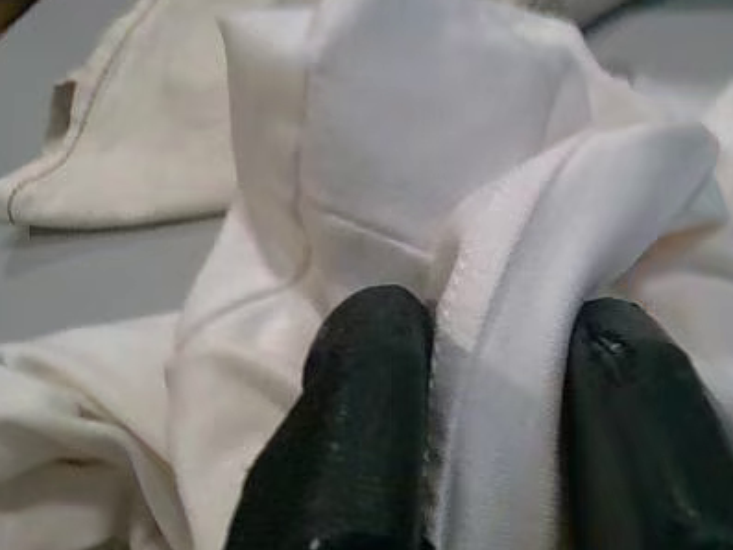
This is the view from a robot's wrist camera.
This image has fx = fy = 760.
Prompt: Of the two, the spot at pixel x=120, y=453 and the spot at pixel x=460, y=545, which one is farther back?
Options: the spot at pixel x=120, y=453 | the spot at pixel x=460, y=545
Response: the spot at pixel x=120, y=453

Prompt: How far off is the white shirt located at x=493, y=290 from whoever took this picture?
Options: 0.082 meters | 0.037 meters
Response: 0.082 meters

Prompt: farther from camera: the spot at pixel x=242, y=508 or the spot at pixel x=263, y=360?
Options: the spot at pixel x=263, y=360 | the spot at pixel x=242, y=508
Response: the spot at pixel x=263, y=360

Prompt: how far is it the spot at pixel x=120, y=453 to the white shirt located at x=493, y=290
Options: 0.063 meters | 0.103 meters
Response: 0.103 meters

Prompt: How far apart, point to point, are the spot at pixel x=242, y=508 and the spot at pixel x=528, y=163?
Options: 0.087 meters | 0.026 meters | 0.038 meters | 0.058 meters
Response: 0.058 meters

